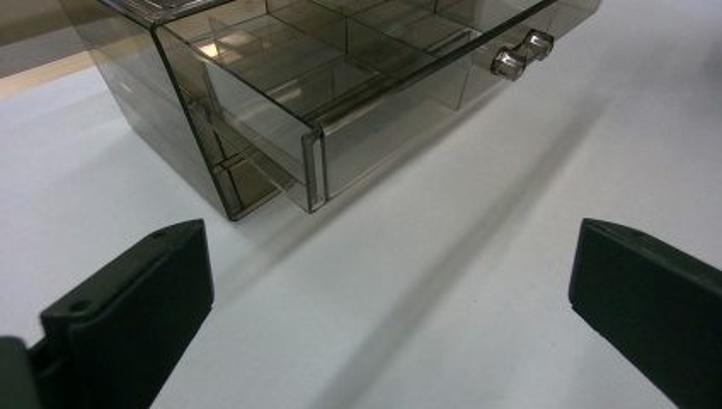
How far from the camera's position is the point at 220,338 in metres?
0.158

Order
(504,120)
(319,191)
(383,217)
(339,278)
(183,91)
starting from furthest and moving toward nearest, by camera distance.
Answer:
(504,120) > (383,217) > (339,278) > (183,91) > (319,191)

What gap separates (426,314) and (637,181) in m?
0.160

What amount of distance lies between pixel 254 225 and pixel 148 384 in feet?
0.452

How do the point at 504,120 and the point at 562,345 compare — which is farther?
the point at 504,120

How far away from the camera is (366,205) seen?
0.687ft

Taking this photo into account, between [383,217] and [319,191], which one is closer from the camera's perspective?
[319,191]

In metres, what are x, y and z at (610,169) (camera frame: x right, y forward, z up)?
(0.154, 0.227, 0.022)

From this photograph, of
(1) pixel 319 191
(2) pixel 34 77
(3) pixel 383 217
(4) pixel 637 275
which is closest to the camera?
(4) pixel 637 275

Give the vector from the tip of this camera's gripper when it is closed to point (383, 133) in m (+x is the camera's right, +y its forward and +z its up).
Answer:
(-0.002, 0.004, 0.030)

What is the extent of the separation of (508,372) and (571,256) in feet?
0.236

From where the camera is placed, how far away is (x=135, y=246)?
75mm

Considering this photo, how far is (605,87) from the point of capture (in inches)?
11.48

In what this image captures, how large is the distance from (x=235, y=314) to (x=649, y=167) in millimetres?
254

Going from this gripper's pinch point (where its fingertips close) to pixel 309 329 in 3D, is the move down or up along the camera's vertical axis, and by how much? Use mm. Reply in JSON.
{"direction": "down", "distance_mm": 47}

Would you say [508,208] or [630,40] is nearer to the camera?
[508,208]

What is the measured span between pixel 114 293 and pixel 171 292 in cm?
1.3

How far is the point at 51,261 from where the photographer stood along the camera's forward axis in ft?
0.613

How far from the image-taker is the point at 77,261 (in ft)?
0.612

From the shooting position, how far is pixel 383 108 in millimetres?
108

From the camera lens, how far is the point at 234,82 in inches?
4.65

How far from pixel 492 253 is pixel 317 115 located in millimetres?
118

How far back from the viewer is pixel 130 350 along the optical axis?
0.061 metres

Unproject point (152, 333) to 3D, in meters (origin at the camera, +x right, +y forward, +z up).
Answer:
(-0.038, 0.066, -0.023)

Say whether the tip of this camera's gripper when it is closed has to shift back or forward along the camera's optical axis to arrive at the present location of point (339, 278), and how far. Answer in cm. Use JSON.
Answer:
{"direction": "forward", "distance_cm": 6.4}

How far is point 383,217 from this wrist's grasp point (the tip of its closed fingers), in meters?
0.090

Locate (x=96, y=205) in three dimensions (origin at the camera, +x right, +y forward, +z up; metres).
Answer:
(-0.154, 0.213, 0.000)
